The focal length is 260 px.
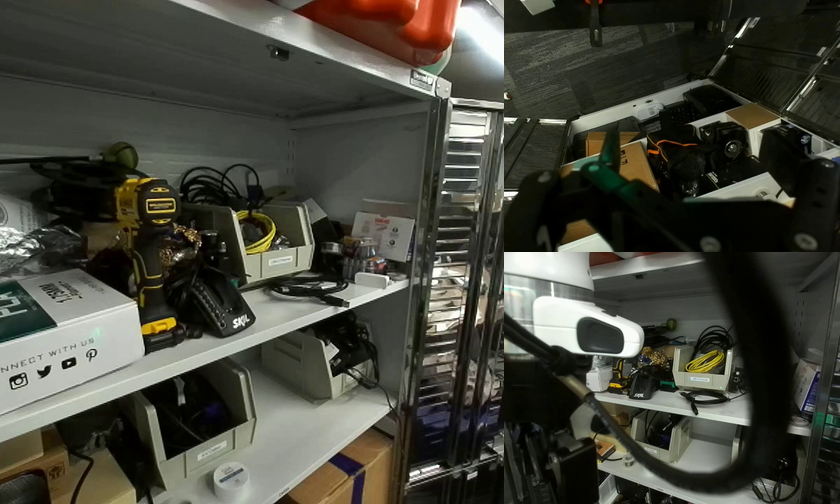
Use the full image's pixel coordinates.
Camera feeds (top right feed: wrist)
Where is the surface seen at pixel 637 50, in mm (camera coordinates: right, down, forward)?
(-210, -453, 1517)

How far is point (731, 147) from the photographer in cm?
99.2

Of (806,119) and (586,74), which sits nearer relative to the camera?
(806,119)

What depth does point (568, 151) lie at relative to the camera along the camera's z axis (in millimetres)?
1151

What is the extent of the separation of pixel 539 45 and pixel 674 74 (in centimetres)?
80.0

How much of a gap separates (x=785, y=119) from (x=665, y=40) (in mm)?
862

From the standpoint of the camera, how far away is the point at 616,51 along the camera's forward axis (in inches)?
58.59

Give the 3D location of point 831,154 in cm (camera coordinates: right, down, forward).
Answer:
(46.4, 8.2, 78.9)

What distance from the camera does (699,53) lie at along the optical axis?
161.2cm

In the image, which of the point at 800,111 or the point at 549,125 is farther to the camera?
the point at 549,125

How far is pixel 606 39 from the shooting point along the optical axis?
1.456 metres

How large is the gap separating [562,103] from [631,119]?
0.427 metres

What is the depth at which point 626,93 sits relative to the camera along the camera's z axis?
5.187 ft

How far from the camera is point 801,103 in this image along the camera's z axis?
977 mm

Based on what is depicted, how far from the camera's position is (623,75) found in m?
1.543

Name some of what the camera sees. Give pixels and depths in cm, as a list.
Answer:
- black bag (686, 157): 91.7 cm

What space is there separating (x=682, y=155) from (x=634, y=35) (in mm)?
884
